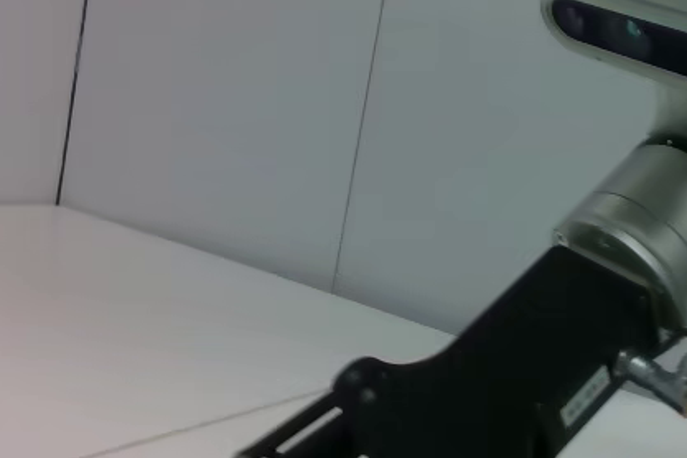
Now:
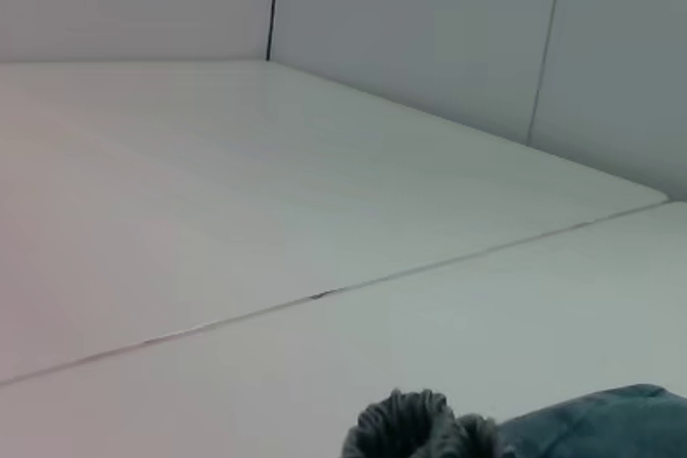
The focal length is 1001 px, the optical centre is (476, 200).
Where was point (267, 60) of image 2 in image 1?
[57, 204]
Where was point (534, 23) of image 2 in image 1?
[338, 167]
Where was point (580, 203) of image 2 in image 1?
[375, 353]
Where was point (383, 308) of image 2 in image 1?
out of view
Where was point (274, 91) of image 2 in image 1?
[56, 237]
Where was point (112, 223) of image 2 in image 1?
out of view
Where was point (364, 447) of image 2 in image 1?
out of view
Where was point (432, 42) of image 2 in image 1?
[234, 185]
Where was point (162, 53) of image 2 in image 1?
out of view
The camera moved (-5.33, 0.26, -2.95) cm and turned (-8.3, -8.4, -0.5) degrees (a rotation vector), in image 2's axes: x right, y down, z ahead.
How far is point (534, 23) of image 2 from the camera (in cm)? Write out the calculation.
In image 1: (338, 167)
Lens distortion: small
Corrected for the turn = (338, 167) rotated by (8.3, 8.4, 0.5) degrees = (486, 20)
Disparity in x = 486 − 534 = -48 px
Pixels from centre = 486 − 476 = 10 px
Depth = (focal length × move right − pixels from centre × move ahead) ÷ disparity = (1001 × (-5.33) − 10 × (-2.95)) ÷ (-48) = (-5335.33 − (-29.5)) ÷ (-48) = -5305.83 ÷ (-48) = 110.5 cm
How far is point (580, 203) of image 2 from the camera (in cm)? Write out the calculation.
In image 1: (375, 353)
Lens distortion: small
Corrected for the turn = (375, 353) rotated by (8.3, 8.4, 0.5) degrees = (522, 206)
Disparity in x = 522 − 580 = -58 px
Pixels from centre = 522 − 476 = 46 px
Depth = (focal length × move right − pixels from centre × move ahead) ÷ disparity = (1001 × (-5.33) − 46 × (-2.95)) ÷ (-58) = (-5335.33 − (-135.7)) ÷ (-58) = -5199.63 ÷ (-58) = 89.6 cm
